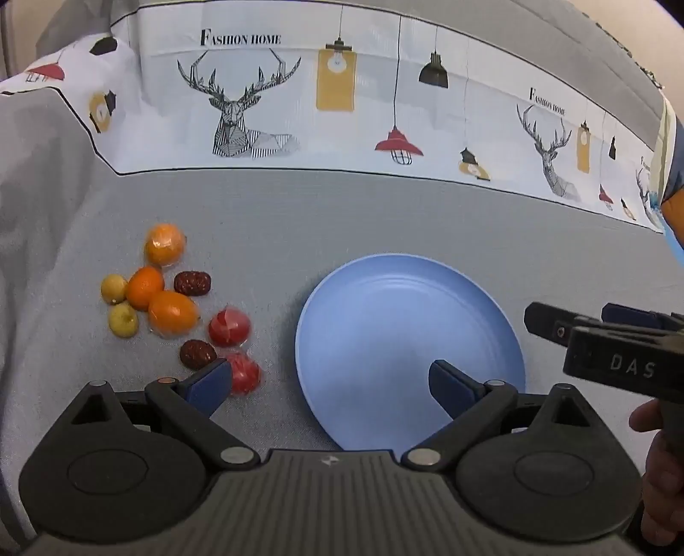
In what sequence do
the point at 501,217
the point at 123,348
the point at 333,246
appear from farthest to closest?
the point at 501,217
the point at 333,246
the point at 123,348

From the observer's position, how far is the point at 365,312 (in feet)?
0.88

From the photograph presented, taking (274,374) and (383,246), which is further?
(383,246)

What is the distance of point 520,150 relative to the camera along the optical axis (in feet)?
1.69

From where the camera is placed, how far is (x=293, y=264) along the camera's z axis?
0.982 ft

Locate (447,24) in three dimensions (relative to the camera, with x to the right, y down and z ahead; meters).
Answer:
(0.200, -0.460, 0.390)

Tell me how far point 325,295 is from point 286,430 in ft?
0.37

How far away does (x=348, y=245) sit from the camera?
1.067 ft

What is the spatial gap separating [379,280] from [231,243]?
0.15m

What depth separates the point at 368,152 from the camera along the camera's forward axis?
17.31 inches

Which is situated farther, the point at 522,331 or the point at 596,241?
the point at 596,241

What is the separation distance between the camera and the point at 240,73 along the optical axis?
1.300 feet

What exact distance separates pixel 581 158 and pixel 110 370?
0.94 m

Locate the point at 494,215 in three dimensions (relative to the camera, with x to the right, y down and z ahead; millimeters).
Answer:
(234, -102, 414)

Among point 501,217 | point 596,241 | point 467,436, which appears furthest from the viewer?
point 596,241

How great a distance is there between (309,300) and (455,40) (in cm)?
52.7

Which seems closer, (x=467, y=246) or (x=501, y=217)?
(x=467, y=246)

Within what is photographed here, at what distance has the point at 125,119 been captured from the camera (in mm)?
356

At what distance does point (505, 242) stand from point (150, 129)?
1.766ft

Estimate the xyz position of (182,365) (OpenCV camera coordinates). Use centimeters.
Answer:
(-11.6, 6.1, 21.9)

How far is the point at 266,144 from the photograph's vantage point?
0.41m

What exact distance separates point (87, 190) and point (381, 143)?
419 millimetres

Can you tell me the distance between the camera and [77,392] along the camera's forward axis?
18.1 cm
